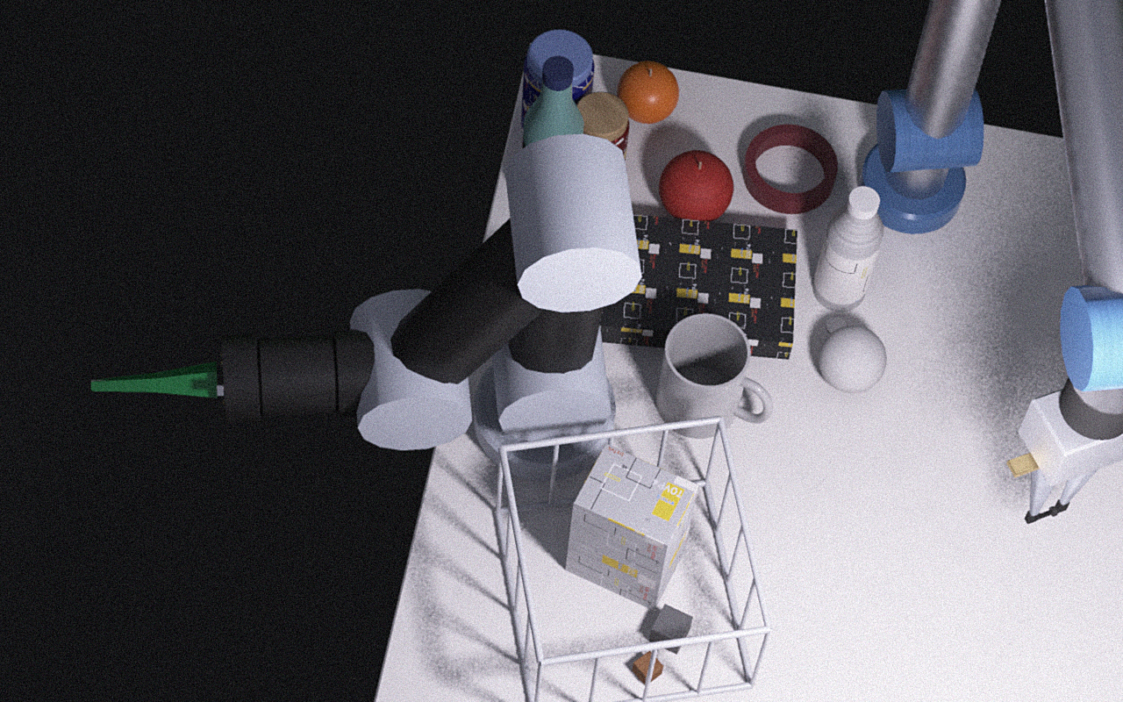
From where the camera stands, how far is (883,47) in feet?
11.964

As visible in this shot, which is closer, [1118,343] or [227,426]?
[1118,343]

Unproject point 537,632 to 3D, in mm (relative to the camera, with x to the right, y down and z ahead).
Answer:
(-21, 250, 2187)

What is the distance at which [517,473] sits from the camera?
7.906 feet

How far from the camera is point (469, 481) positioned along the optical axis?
7.921 ft

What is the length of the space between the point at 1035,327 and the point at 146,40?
5.183 ft

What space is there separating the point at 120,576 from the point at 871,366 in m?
1.179

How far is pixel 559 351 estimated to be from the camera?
224.8 cm

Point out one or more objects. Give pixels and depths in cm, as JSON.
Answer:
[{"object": "ball", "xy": [852, 359], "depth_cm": 242.9}]

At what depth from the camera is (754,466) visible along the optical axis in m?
2.437

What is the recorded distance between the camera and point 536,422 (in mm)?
2328

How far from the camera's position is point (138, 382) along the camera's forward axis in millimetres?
2288

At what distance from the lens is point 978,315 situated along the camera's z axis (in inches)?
99.81

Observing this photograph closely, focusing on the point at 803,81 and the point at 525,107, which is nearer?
the point at 525,107

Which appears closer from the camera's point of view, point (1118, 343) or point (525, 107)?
point (1118, 343)

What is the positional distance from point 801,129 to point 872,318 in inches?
8.92

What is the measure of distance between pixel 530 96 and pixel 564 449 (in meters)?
0.387

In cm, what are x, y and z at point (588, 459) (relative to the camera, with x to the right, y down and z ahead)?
(2.6, 10.6, 240.4)
